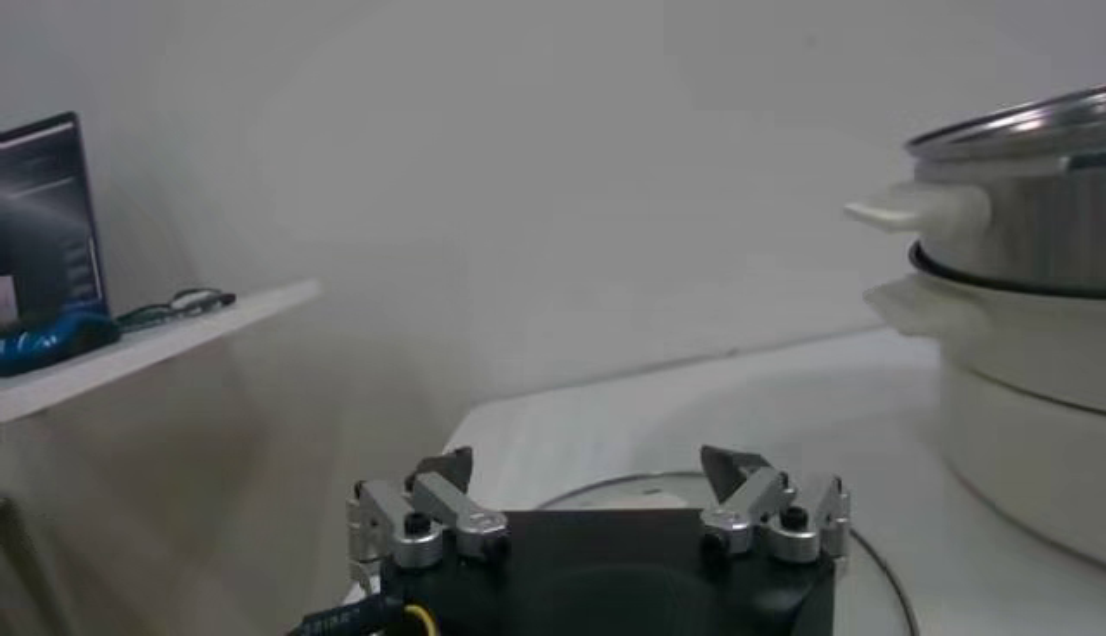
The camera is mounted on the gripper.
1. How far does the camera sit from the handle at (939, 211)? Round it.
28 centimeters
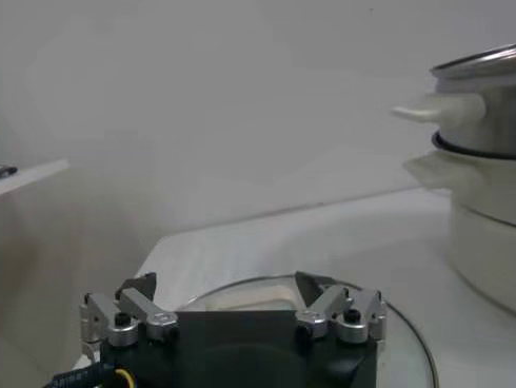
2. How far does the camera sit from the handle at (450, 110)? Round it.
28 centimeters
